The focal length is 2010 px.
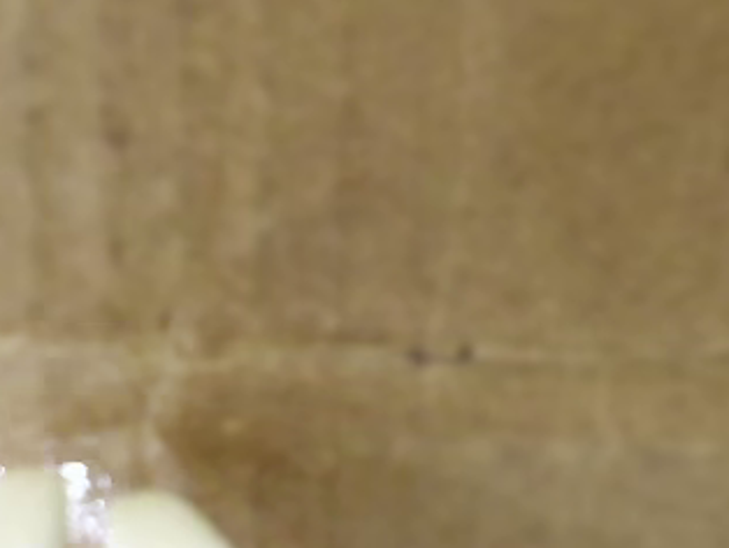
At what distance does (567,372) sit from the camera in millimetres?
103

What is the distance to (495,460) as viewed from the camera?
0.347 ft

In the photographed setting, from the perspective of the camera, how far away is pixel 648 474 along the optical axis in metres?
0.106

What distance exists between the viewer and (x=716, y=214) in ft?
0.328

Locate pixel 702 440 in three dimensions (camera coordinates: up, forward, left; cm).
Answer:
(-0.9, 10.5, -1.8)

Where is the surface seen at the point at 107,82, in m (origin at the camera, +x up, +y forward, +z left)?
(0.009, 0.098, 0.013)

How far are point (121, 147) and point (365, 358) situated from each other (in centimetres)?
1.7

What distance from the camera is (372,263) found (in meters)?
0.101

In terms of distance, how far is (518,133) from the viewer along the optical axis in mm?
99

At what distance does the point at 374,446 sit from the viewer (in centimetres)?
10.5

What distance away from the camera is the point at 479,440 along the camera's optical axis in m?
0.105

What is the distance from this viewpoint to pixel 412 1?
9.6cm

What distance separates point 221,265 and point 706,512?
0.029m

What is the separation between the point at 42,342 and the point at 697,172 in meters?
0.034

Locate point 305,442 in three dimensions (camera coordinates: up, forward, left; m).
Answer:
(-0.009, 0.105, 0.003)

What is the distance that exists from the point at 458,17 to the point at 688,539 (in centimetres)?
3.1

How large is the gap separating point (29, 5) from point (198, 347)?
0.77 inches
